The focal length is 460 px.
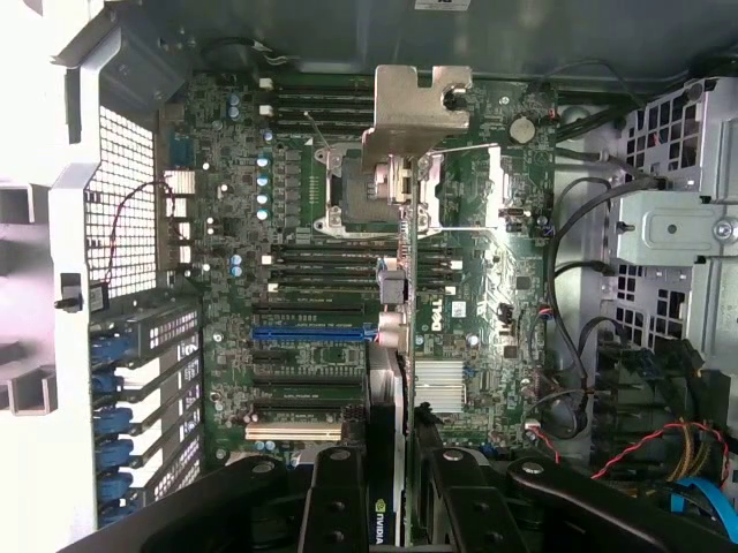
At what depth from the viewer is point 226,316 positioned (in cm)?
37.1

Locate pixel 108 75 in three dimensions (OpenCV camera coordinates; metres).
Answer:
(-0.136, -0.109, 0.236)

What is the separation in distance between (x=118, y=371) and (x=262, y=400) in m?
0.134

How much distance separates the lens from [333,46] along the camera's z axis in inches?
12.31

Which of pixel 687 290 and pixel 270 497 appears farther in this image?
pixel 687 290

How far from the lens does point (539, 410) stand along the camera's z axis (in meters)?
0.383

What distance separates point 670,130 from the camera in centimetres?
32.1

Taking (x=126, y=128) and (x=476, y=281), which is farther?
(x=476, y=281)

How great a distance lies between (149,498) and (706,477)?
1.189 ft

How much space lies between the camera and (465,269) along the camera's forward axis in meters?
0.371

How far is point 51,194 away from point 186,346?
155mm

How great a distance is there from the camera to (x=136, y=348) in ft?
0.862

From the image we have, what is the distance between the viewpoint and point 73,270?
0.217 m

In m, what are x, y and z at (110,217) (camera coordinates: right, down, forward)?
(-0.151, -0.038, 0.263)

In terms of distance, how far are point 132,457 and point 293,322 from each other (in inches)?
5.88

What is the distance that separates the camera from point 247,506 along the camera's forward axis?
0.090 metres

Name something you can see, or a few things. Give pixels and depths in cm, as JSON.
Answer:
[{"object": "gpu", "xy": [393, 346], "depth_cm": 15.7}, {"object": "drive cage", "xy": [680, 230], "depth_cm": 29.1}, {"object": "motherboard", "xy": [300, 230], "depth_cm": 36.5}]

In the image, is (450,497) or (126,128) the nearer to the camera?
(450,497)
